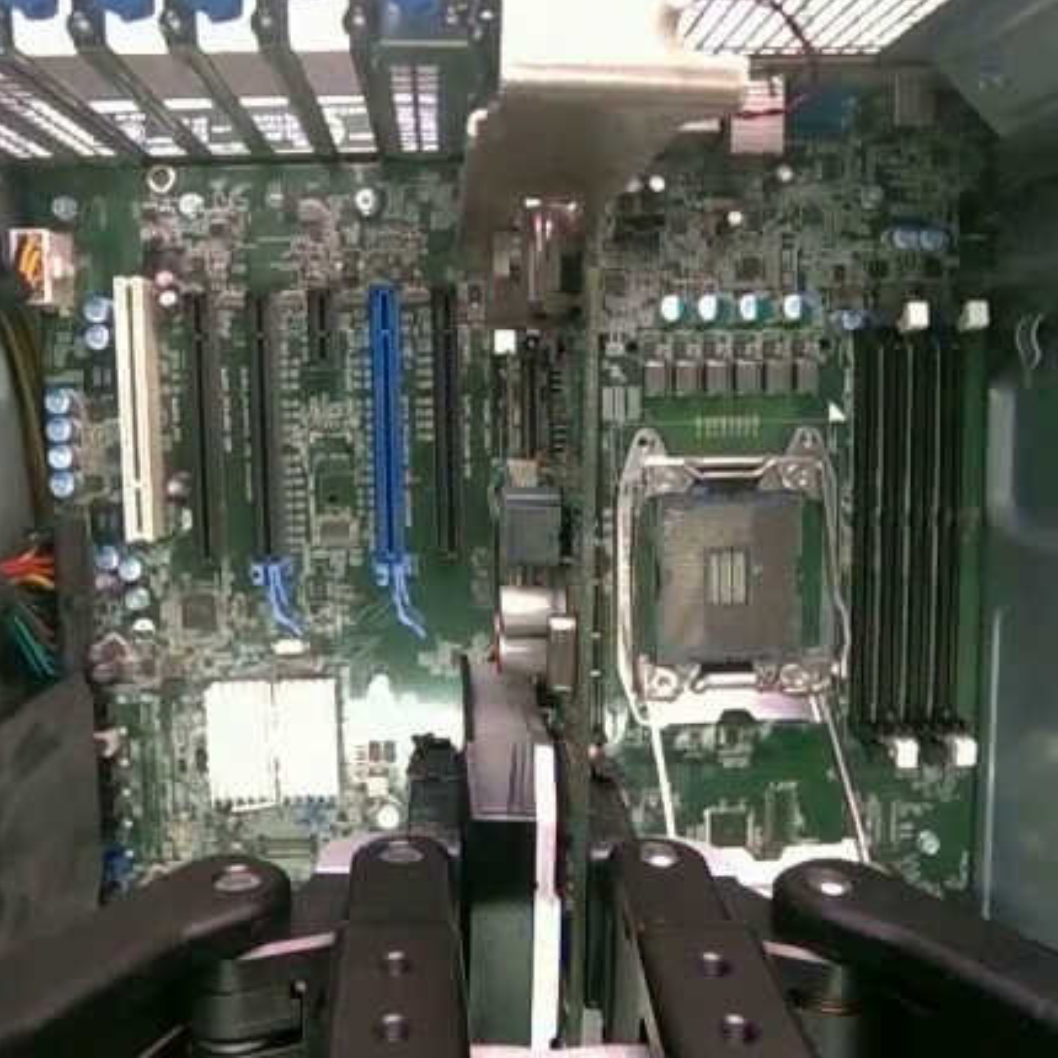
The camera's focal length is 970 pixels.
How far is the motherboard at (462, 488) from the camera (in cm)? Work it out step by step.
True span ~ 31.6 cm
Endpoints: (52, 485), (980, 494)
Span in pixels = sqrt((980 - 52)**2 + (494 - 485)**2) = 928 px
Distance = focal length * true span / span in pixels = 970 * 31.6 / 928 = 33.0 cm
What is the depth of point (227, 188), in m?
0.322
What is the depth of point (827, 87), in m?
0.308
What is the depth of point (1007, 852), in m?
0.327
